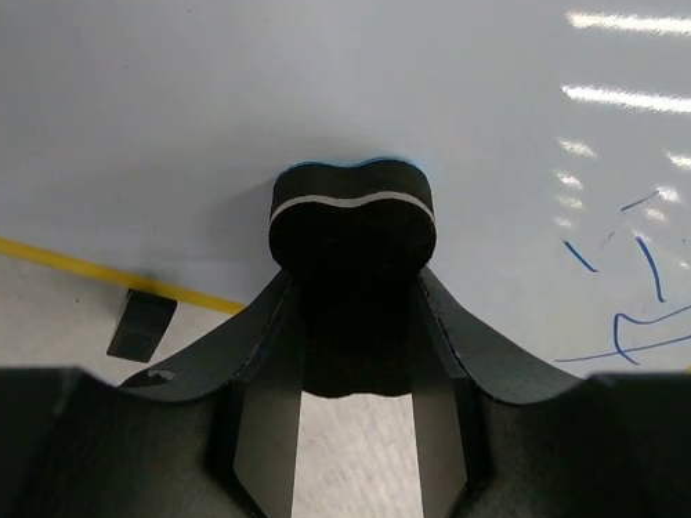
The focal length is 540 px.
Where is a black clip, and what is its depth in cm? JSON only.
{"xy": [140, 325], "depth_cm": 15.9}
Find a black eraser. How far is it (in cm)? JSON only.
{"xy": [353, 214], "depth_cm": 11.6}
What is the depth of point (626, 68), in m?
0.12
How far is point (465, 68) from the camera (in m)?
0.12
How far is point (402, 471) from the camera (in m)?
0.23
